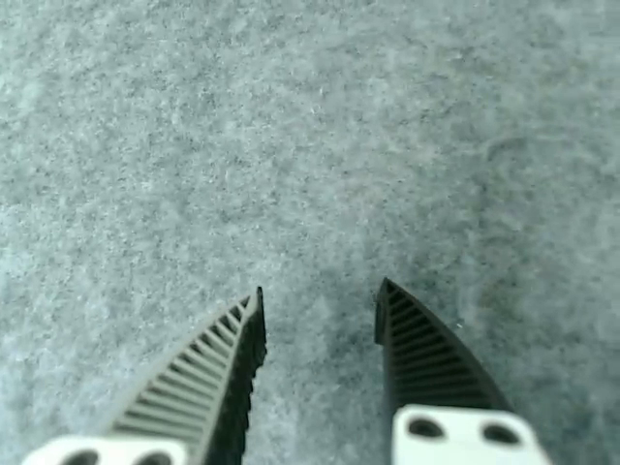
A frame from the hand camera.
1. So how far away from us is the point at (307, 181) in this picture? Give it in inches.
Roughly 5.9 inches.
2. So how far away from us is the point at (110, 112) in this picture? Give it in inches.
Roughly 6.8 inches.
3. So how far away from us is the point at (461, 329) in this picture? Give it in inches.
Roughly 5.1 inches.
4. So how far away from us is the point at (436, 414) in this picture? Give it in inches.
Roughly 3.0 inches.
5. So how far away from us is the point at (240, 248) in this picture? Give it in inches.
Roughly 5.8 inches.
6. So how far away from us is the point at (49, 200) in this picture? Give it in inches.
Roughly 6.6 inches.
